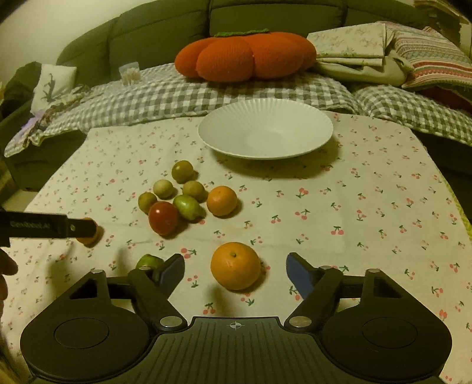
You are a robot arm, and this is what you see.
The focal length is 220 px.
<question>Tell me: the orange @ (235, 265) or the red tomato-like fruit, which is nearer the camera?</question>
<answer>the orange</answer>
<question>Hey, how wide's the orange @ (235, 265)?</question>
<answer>~0.041 m</answer>
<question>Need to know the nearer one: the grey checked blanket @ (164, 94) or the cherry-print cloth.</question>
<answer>the cherry-print cloth</answer>
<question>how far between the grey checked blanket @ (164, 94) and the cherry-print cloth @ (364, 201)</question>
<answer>~0.477 m</answer>
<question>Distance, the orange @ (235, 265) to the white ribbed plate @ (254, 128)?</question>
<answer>~0.276 m</answer>
